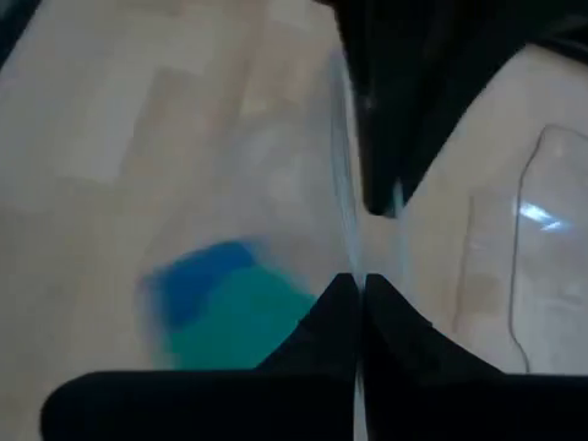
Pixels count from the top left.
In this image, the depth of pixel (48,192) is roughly 12.9 in.
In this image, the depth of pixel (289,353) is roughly 2.5 in.
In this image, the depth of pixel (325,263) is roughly 14.2 in.
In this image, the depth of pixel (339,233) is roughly 14.8 in.
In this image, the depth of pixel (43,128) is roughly 13.7 in.
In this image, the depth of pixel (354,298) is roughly 3.5 in.
